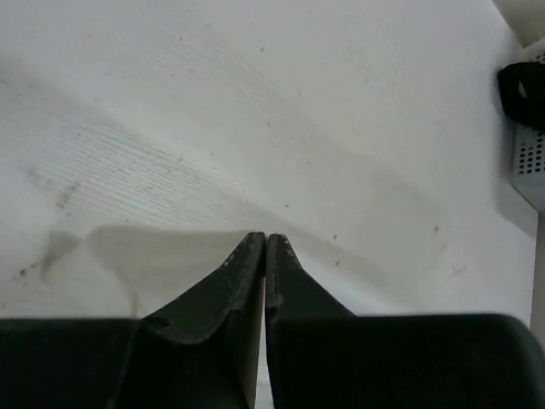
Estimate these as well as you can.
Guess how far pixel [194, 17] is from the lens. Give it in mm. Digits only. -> 326
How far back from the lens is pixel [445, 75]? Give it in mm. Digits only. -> 584
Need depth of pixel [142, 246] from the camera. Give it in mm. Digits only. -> 296
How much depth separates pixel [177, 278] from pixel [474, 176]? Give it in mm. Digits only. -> 324
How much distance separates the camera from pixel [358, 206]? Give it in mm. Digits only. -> 450
